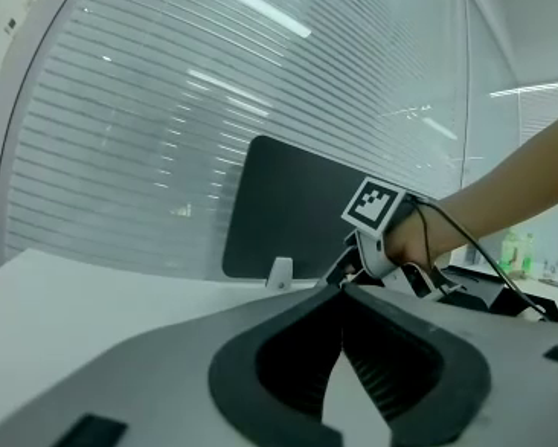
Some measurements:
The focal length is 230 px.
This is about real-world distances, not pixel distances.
How distant is the point at x=433, y=66 from the point at x=133, y=287? 100.4 centimetres
How far is the point at x=133, y=287 from me, looking through this camera? 30.9 centimetres
Is the point at x=377, y=305 farther from the camera than the point at x=266, y=12, or is it the other way around? the point at x=266, y=12
How far does the point at x=144, y=231 sit from the point at x=266, y=12? 44.0 centimetres
what depth is the point at x=316, y=191 at 41.7 centimetres
If I'm looking through this camera, how far away is the point at x=433, y=66? 56.3 centimetres
